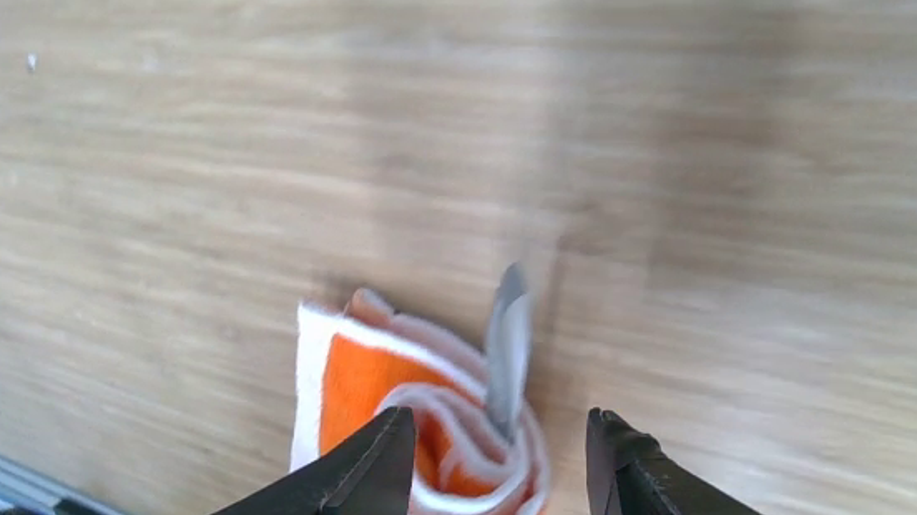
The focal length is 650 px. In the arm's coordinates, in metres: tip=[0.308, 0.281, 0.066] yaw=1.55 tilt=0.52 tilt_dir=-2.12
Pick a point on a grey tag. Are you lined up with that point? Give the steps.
Grey tag: at (509, 338)
Spot straight below the gripper: (580, 311)
Gap right in the image ~ -0.019 m
Gap up in the image ~ -0.008 m
Image right, in the arm's axes = (cos(yaw), sin(yaw)) = (cos(1.55), sin(1.55)) = (0.021, 1.000)
Image up, in the arm's axes = (-sin(yaw), cos(yaw)) = (-1.000, 0.021)
Move = gap right * image right + gap up * image up = -0.019 * (0.021, 1.000) + (-0.008) * (-1.000, 0.021) = (0.008, -0.019) m
Goal = tip + move = (0.308, 0.281) + (0.008, -0.019) = (0.316, 0.262) m
Length of the move = sqrt(0.008**2 + (-0.019)**2) = 0.021 m
Lined up (within 0.02 m)? 0.021 >= 0.02, so no
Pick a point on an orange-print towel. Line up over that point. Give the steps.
Orange-print towel: at (367, 359)
Spot straight below the gripper: (580, 311)
Gap right in the image ~ -0.066 m
Gap up in the image ~ -0.028 m
Image right, in the arm's axes = (cos(yaw), sin(yaw)) = (cos(1.55), sin(1.55)) = (0.021, 1.000)
Image up, in the arm's axes = (-sin(yaw), cos(yaw)) = (-1.000, 0.021)
Move = gap right * image right + gap up * image up = -0.066 * (0.021, 1.000) + (-0.028) * (-1.000, 0.021) = (0.027, -0.067) m
Goal = tip + move = (0.308, 0.281) + (0.027, -0.067) = (0.335, 0.214) m
Length of the move = sqrt(0.027**2 + (-0.067)**2) = 0.072 m
Lined up already (within 0.02 m)? 0.072 >= 0.02, so no
